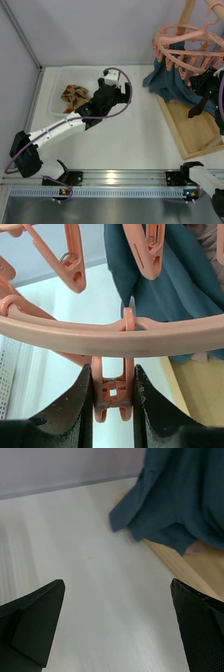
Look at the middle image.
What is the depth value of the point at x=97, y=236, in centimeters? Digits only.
69
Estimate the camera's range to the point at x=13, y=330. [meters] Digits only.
0.11
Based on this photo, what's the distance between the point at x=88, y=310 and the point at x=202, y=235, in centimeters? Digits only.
37
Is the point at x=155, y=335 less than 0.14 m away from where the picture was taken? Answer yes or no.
yes
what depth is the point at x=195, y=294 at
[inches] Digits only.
16
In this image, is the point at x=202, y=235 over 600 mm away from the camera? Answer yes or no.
no
